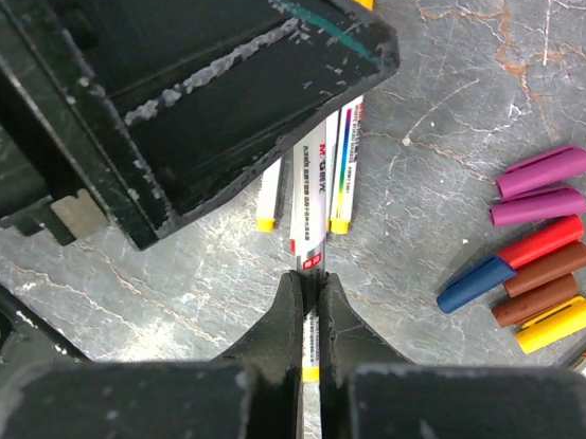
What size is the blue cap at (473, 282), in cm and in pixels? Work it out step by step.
Physical size: about 4.0 cm
Endpoints: (438, 303), (507, 263)
Size in pixels = sqrt((507 - 438)^2 + (303 - 263)^2) = 80 px
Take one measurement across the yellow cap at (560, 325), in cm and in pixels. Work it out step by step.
Physical size: about 1.5 cm
Endpoints: (552, 308), (565, 336)
Size in pixels = sqrt((565 - 552)^2 + (336 - 308)^2) = 31 px
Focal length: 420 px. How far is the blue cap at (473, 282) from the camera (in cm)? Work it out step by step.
Distance from the camera = focal length * physical size / size in pixels = 420 * 4.0 / 80 = 21.0 cm
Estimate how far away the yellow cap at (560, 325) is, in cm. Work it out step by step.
Distance from the camera = focal length * physical size / size in pixels = 420 * 1.5 / 31 = 20.3 cm
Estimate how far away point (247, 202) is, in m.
0.234
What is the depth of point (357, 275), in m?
0.230
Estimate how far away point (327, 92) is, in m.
0.105
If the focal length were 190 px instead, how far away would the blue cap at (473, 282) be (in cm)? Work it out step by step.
Distance from the camera = focal length * physical size / size in pixels = 190 * 4.0 / 80 = 9.5 cm
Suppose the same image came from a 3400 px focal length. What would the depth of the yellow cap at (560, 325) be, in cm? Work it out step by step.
Distance from the camera = focal length * physical size / size in pixels = 3400 * 1.5 / 31 = 164.5 cm
